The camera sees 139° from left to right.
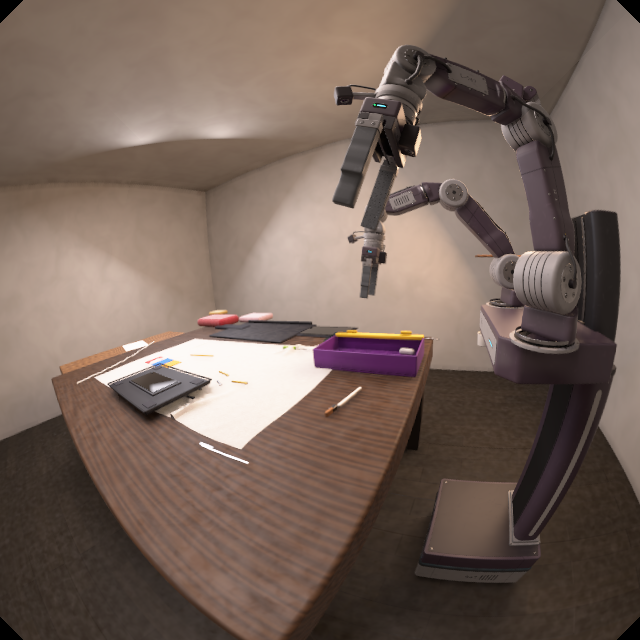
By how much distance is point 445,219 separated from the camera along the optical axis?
2219 mm

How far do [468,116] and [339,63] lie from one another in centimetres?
144.4

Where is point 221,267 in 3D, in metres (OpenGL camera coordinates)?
(-1.497, 0.798, -3.755)

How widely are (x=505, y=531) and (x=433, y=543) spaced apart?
0.900ft

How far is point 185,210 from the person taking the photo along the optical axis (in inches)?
131.96

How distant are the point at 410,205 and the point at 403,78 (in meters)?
0.50

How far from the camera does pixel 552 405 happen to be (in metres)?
0.53

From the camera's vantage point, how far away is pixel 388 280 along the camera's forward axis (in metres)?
2.64

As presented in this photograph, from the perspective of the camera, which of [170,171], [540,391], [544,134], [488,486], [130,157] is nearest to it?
[544,134]

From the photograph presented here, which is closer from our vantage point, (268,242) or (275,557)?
(275,557)

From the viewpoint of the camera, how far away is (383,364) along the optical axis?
0.94 m

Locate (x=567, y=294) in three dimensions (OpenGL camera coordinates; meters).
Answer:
(0.398, 0.041, -0.289)

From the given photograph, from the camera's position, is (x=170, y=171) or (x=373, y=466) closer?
(x=373, y=466)

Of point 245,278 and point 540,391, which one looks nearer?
point 540,391

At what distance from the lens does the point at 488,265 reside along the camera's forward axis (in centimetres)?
211.7

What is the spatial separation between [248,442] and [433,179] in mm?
2647

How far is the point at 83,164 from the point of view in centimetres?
157.2

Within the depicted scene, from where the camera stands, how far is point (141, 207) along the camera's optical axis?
2.71 m

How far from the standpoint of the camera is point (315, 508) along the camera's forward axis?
393 mm

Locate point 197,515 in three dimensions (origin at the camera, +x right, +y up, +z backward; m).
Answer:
(-0.231, -0.369, -0.362)

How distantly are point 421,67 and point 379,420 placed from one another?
2.486ft

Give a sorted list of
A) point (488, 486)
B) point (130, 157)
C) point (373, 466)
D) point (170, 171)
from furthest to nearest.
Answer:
point (170, 171), point (130, 157), point (488, 486), point (373, 466)

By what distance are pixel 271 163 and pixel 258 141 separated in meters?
0.66
